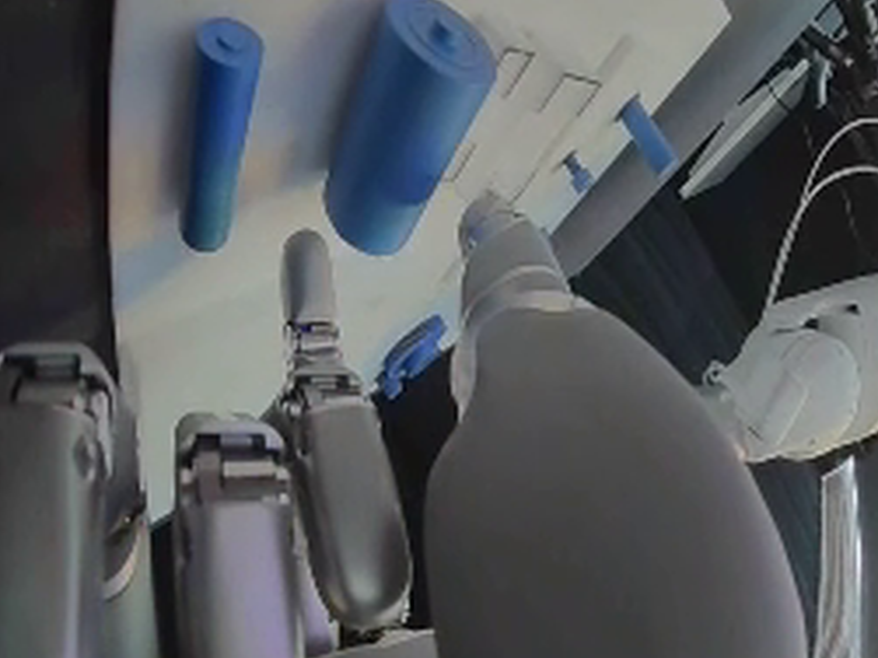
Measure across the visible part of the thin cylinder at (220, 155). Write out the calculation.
Actual size ≈ 4.9 cm
Opposite edges: (214, 251), (229, 17)
Size in the image = sqrt((229 - 214)^2 + (251 - 17)^2) = 234 px
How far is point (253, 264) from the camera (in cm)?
16.7
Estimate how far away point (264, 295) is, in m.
0.188
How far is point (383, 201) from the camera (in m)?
0.131
